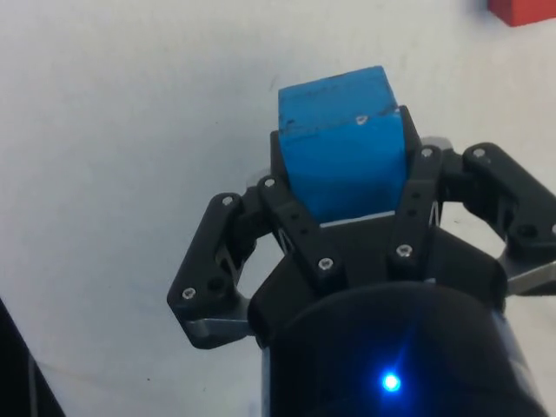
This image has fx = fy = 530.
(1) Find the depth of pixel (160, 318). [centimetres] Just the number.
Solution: 56.1
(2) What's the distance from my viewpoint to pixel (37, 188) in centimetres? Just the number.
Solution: 47.2
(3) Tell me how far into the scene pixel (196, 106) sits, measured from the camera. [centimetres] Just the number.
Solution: 42.2
